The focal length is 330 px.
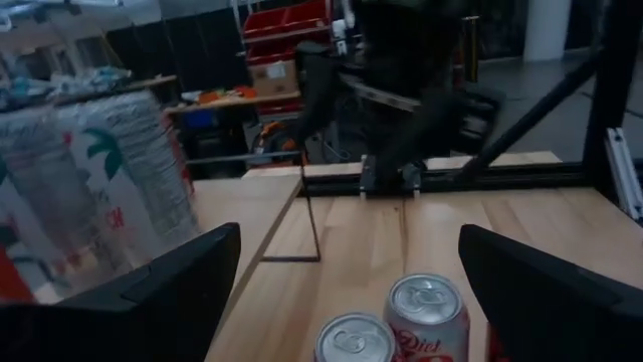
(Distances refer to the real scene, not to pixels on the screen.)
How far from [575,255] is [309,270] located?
0.371 meters

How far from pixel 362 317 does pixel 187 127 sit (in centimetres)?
329.6

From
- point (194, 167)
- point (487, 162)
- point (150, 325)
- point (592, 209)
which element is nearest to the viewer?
point (150, 325)

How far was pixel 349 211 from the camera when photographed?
64.9 cm

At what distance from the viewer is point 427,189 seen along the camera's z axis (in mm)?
673

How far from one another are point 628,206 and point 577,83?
0.702ft

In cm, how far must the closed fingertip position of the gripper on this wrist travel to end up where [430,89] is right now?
17.1

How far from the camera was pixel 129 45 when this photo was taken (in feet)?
12.971

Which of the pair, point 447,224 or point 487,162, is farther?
point 487,162

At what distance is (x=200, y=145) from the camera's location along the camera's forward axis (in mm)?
2925

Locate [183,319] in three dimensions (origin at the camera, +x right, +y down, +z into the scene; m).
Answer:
(-0.031, 0.030, 0.071)

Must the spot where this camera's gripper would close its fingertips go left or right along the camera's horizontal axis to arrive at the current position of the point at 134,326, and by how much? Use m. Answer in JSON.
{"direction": "left", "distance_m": 0.043}

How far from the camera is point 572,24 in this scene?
13.710 feet

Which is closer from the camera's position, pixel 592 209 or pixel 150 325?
pixel 150 325

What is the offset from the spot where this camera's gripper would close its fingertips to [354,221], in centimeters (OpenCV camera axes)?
(4.7, 5.1, 50.0)

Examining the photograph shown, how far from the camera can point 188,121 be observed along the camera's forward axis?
3.142 m

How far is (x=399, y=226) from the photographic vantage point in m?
0.572

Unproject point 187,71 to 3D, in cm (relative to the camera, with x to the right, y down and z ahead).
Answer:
(-164.8, -135.7, 391.1)

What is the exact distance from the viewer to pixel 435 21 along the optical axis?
0.766 feet

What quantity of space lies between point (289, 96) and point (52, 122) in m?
2.516

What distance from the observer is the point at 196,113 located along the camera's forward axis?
3089 millimetres

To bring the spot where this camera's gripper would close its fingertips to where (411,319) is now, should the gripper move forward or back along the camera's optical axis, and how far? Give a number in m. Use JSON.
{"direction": "forward", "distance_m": 0.131}

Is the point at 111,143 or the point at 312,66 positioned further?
the point at 312,66

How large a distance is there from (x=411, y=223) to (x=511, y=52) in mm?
4937

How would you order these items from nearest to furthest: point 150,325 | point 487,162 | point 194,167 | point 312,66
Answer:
point 150,325 → point 312,66 → point 487,162 → point 194,167

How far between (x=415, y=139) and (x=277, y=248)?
0.387 metres

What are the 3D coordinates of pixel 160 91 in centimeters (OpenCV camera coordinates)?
(-180.7, -103.0, 357.3)
